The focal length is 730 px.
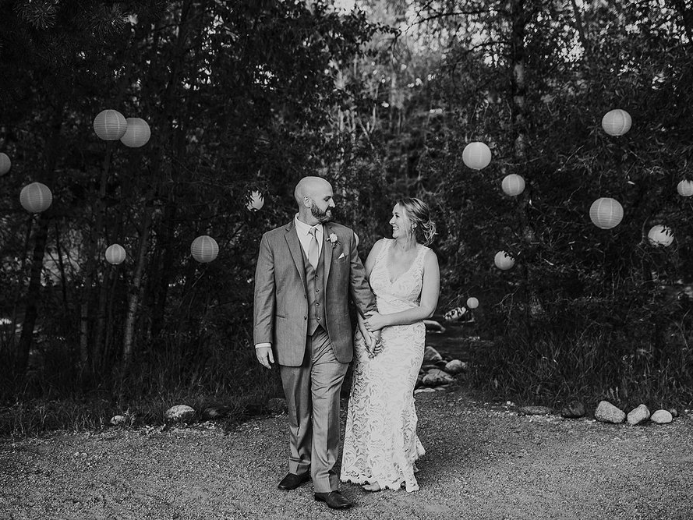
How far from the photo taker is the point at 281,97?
273 inches

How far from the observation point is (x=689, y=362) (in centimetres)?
658

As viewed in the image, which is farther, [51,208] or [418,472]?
[51,208]

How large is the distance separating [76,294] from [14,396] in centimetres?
141

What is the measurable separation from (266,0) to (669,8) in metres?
3.56

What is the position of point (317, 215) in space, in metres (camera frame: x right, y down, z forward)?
(-0.16, -0.24, 4.01)

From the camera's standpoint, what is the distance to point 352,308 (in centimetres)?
635

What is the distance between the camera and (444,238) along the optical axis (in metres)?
9.18

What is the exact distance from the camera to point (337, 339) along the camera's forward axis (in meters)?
4.04

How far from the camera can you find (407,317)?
4.28m

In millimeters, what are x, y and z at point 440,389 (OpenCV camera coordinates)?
(951, 1315, 7459)

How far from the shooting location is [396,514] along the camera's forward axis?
386 cm

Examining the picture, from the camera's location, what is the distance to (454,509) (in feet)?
12.9

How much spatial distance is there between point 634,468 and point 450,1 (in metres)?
5.24

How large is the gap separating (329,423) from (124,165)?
3.90 meters

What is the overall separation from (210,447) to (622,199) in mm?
4501

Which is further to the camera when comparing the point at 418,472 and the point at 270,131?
the point at 270,131

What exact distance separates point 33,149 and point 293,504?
16.0ft

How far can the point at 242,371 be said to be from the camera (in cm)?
681

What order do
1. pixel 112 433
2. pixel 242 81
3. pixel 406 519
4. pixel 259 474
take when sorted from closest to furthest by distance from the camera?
pixel 406 519
pixel 259 474
pixel 112 433
pixel 242 81

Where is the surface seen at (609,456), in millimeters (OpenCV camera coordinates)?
(1764, 1319, 4923)

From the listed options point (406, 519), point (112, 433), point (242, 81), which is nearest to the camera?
point (406, 519)

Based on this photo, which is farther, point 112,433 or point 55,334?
point 55,334
